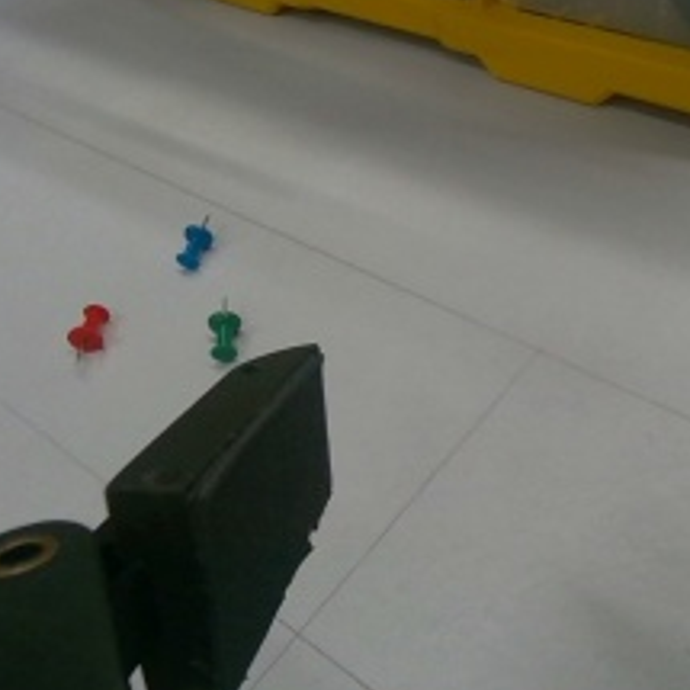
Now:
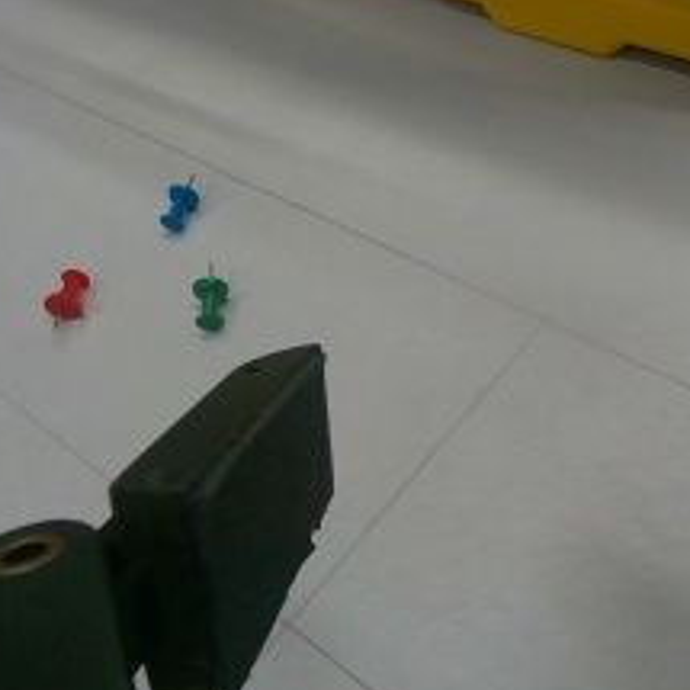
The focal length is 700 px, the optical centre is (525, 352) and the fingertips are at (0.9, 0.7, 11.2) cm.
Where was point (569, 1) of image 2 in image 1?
[560, 54]
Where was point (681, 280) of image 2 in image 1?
[666, 313]
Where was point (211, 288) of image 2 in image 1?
[226, 321]
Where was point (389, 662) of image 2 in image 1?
[393, 668]
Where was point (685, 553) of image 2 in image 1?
[670, 565]
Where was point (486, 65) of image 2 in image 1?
[482, 113]
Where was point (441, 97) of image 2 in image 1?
[440, 143]
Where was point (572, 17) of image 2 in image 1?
[563, 69]
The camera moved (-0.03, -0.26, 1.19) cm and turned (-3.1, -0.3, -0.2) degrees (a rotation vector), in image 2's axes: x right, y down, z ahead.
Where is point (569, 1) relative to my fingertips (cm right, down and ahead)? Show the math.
Same point in image 1: (560, 54)
Lens distortion: small
With the camera's turn undone = (560, 54) rotated by (3.1, 0.3, 0.2) degrees = (566, 8)
Shift in y = 8 - 1 = 7 px, too small to triangulate
Depth by eye ≈ 24.8 cm
Right of the camera = (x - centre x) · depth / focal length = (569 - 525) · 24.8 / 700 = 1.6 cm
Down from the camera = (y - centre y) · depth / focal length = (1 - 352) · 24.8 / 700 = -12.4 cm
From the fingertips = (right, down, depth) - fingertips = (1.6, -12.4, 24.8) - (0.9, 0.7, 11.2) = (0.7, -13.1, 13.6) cm
Between the fingers? no
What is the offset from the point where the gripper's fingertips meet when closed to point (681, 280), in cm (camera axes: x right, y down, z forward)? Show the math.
Same point in image 1: (666, 313)
Lens distortion: small
With the camera's turn undone = (666, 313) rotated by (3.1, 0.3, 0.2) degrees = (671, 275)
Shift in x = 671 - 681 = -10 px
Pixels from centre = 671 - 525 = 146 px
Depth = (focal length · move right - pixels from centre · move ahead) / shift = (700 · (-0.03) - 146 · 1.19) / (-10) = (-21 - 173.74) / (-10) = -194.74 / (-10) = 19.5 cm
Right of the camera = (x - centre x) · depth / focal length = (681 - 525) · 19.5 / 700 = 4.3 cm
Down from the camera = (y - centre y) · depth / focal length = (280 - 352) · 19.5 / 700 = -2.0 cm
From the fingertips = (right, down, depth) - fingertips = (4.3, -2.0, 19.5) - (0.9, 0.7, 11.2) = (3.4, -2.7, 8.3) cm
Between the fingers? no
